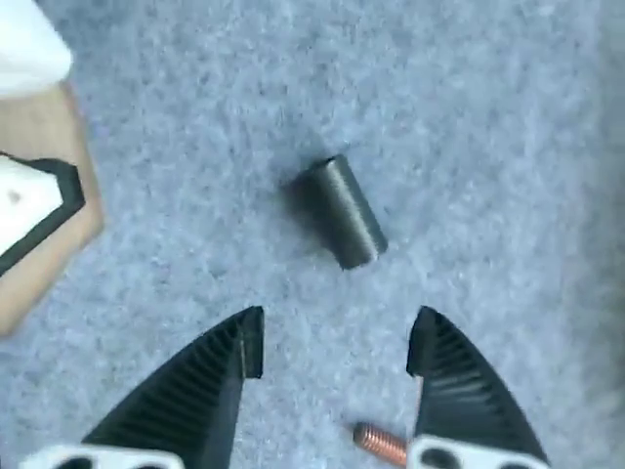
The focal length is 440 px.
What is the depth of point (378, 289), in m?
0.167
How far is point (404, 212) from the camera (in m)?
0.164
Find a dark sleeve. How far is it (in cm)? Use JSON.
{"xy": [344, 212], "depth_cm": 14.6}
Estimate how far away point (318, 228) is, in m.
0.160
